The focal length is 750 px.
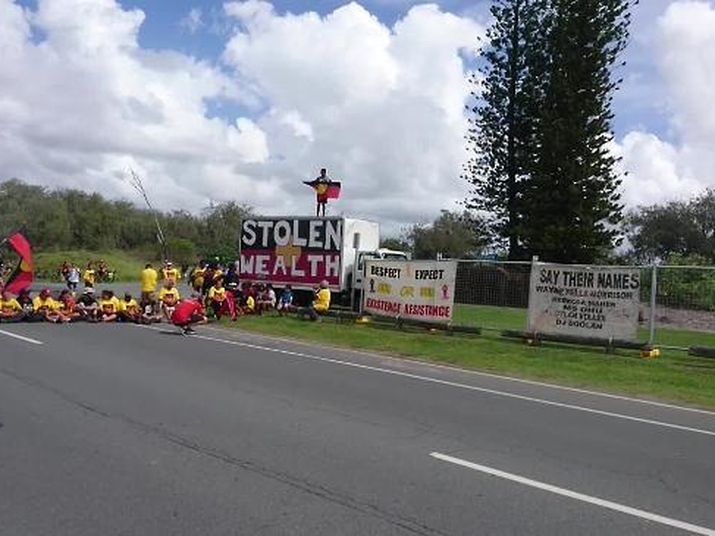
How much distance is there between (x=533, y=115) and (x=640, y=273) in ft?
81.9

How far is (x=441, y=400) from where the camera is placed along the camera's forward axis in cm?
959

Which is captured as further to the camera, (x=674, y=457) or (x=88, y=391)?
(x=88, y=391)

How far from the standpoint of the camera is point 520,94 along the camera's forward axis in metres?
39.5

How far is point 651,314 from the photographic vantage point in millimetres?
15530

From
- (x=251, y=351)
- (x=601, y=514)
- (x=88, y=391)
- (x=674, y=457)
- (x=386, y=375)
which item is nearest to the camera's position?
(x=601, y=514)

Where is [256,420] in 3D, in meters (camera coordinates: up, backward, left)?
(-1.59, -7.78, 1.05)

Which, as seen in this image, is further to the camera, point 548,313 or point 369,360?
point 548,313

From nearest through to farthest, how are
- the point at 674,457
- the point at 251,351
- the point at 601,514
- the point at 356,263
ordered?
the point at 601,514
the point at 674,457
the point at 251,351
the point at 356,263

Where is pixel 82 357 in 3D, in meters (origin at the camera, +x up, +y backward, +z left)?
(-1.47, -12.29, 4.50)

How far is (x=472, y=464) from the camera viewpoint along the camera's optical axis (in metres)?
6.34

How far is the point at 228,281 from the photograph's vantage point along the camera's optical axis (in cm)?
2339

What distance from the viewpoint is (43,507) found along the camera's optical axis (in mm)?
5025

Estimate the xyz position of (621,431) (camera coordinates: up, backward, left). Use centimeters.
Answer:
(-179, -816, -290)

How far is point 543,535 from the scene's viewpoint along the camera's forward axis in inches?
186

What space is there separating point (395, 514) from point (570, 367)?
30.8 ft

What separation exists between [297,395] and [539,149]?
3039 centimetres

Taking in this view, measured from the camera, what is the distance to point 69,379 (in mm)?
10007

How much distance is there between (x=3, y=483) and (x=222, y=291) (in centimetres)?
1564

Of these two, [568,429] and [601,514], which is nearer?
[601,514]

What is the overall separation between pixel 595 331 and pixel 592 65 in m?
23.0

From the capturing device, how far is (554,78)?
35864 mm

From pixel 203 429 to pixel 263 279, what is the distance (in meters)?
17.7
